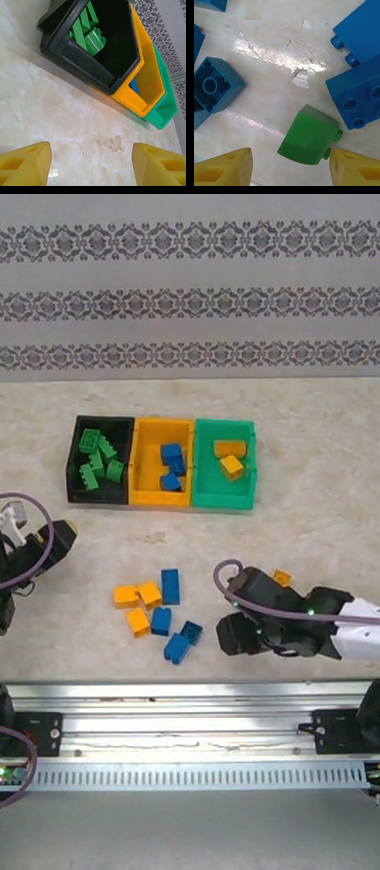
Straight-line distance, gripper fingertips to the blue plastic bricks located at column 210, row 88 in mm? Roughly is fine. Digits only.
86

